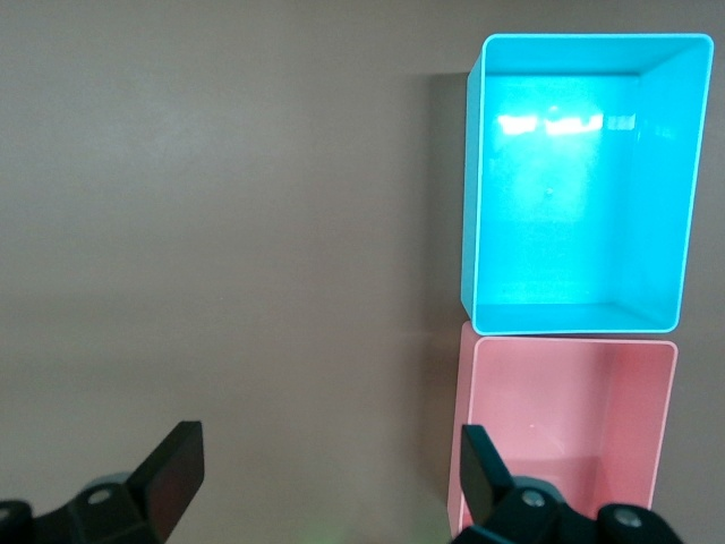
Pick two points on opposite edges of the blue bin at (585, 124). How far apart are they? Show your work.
Physical span ≈ 32.0 cm
Edge pixels: (582, 332), (591, 35)
Apparent span = √((591 − 582)² + (332 − 35)²) = 297 px
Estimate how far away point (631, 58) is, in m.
0.495
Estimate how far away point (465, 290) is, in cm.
55.5
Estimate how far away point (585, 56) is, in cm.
49.0
